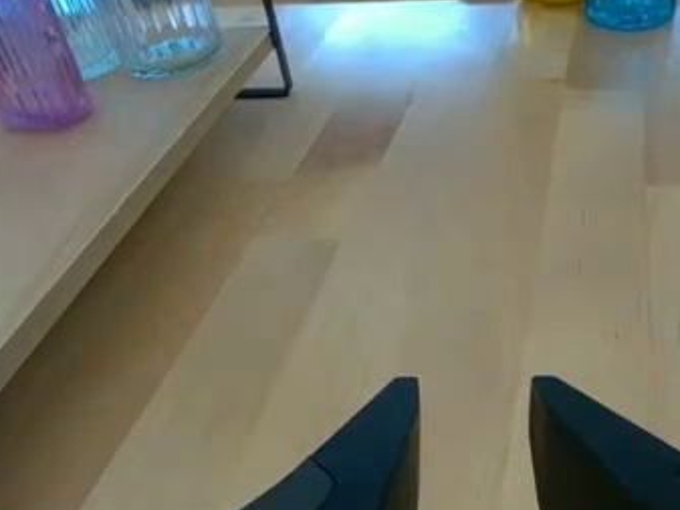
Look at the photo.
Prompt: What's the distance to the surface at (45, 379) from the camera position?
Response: Maybe 11.1 in.

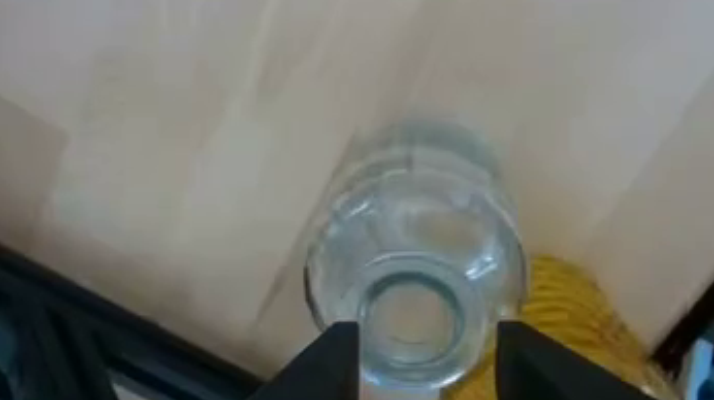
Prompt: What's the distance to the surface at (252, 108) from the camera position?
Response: Maybe 9.5 in.

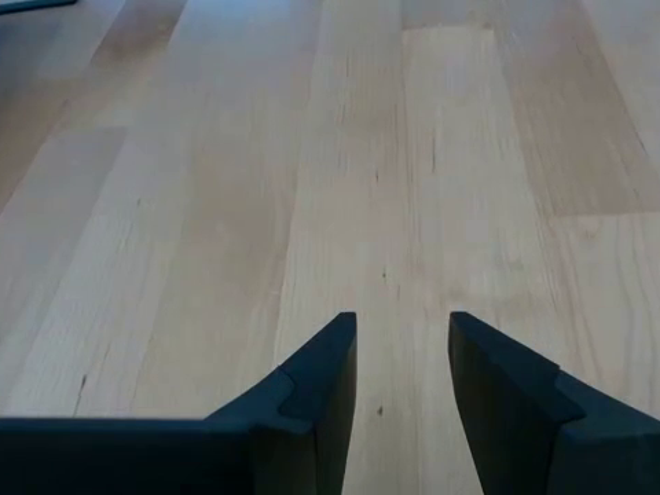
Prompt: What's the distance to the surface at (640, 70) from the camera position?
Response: Maybe 7.5 in.

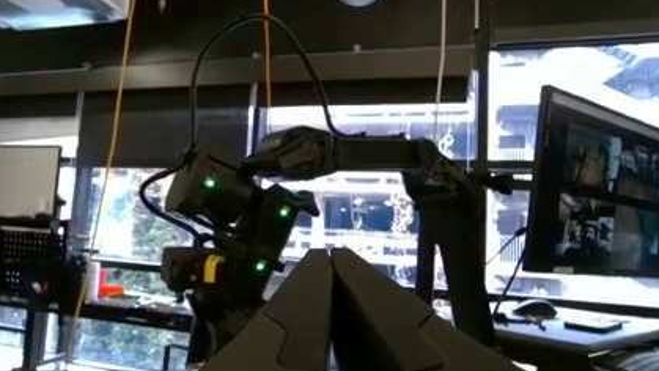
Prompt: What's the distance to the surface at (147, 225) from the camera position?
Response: Maybe 132.8 in.

